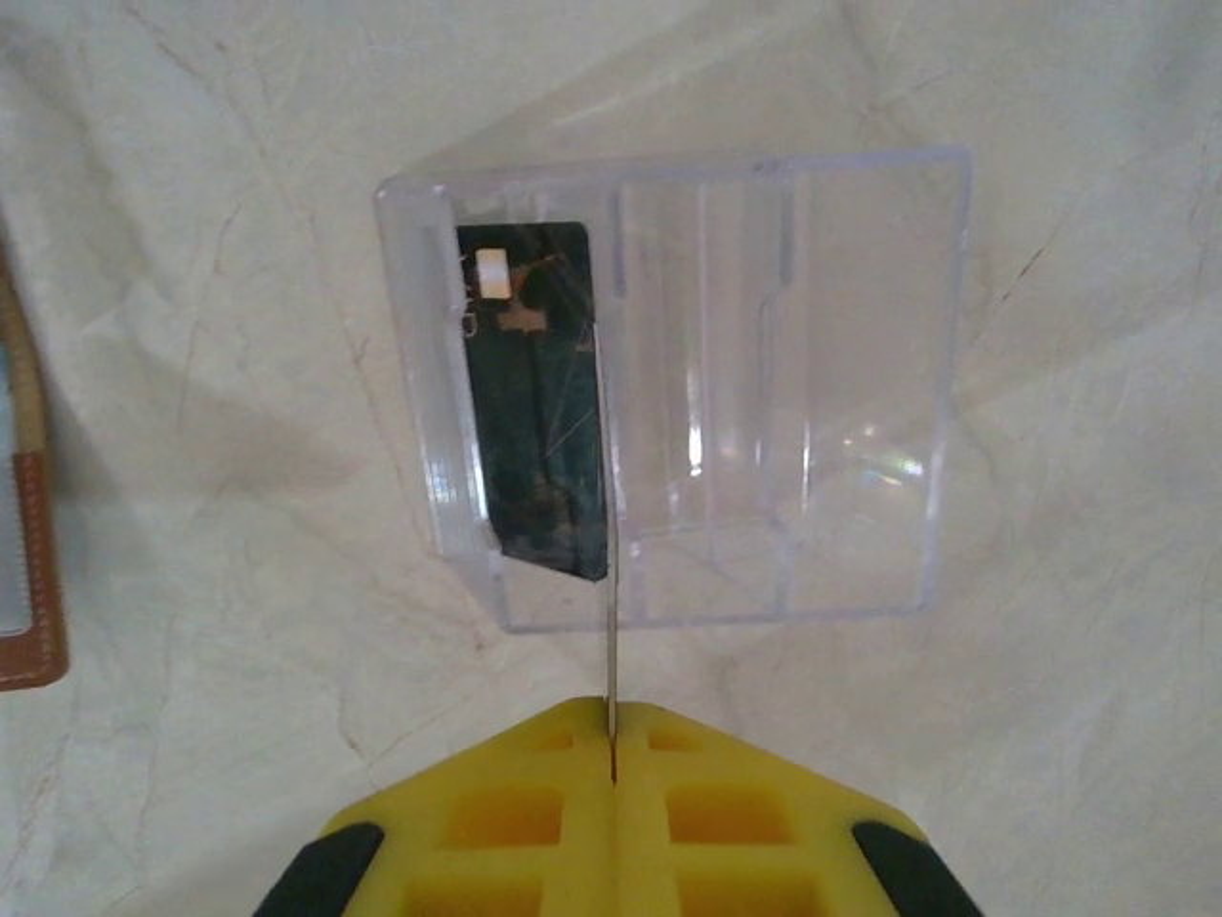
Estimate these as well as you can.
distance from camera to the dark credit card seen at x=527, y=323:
16.4 cm
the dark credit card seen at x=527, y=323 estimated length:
8.1 cm
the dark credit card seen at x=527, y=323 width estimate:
2.8 cm
